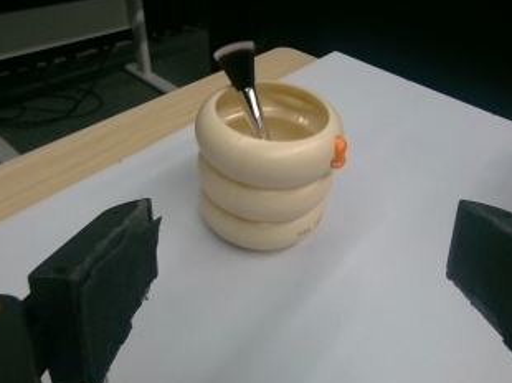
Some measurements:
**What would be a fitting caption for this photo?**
A brush rests in a cream-colored ringed holder on a white surface.

**How far is the cup at 268,174 from me, looking through this camera?**
Approx. 8.7 inches.

**Is the cup at 268,174's width under 2 inches? Answer yes or no.**
No.

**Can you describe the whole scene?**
A cream-colored container made of stacked rounded rings, with a small orange piece on its side, stands on a white surface with a brush inside it. Dark gripper jaws come in from the left and right edges. Behind it are a light wooden edge, a dark floor with some cables and a pale metal leg.

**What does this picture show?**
It shows a rounded, cream-colored container with a dark-headed brush standing in it, seen between the dark jaws of a gripper.

